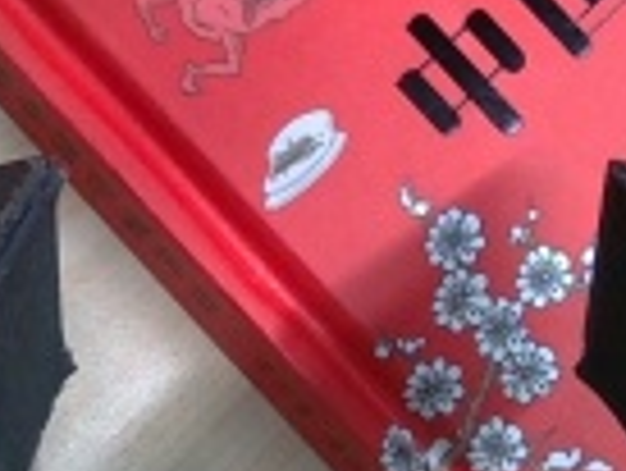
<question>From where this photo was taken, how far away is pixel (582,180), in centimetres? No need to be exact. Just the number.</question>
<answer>11</answer>
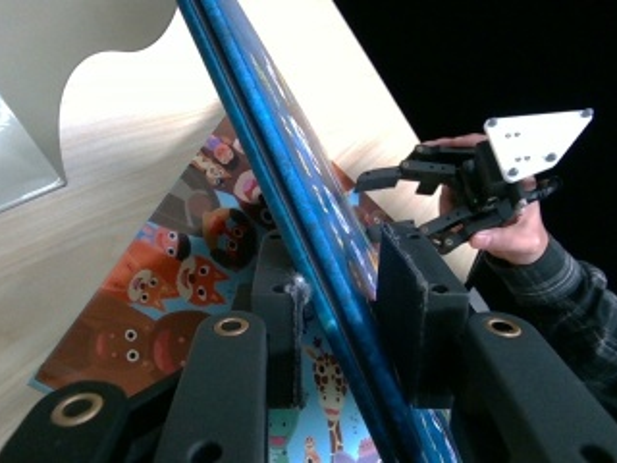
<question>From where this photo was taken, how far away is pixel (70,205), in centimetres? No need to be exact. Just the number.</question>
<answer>24</answer>
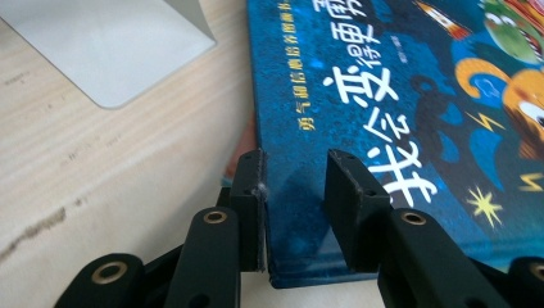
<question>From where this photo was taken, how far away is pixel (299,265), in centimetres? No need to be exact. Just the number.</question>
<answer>10</answer>
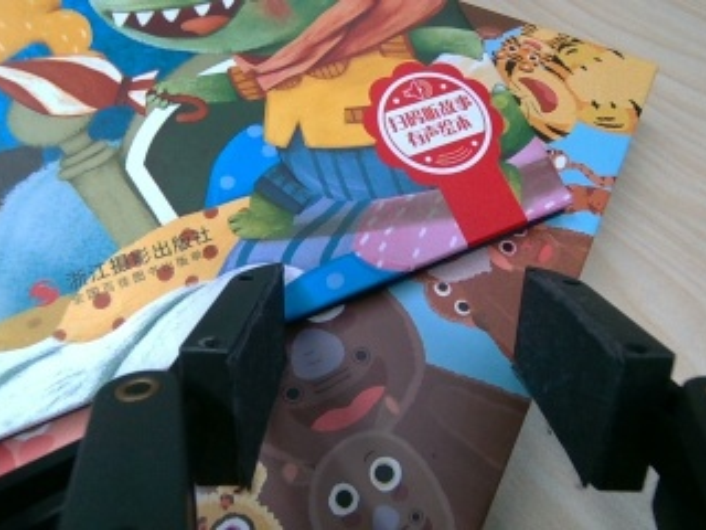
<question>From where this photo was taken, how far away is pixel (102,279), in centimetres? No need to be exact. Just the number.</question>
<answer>10</answer>
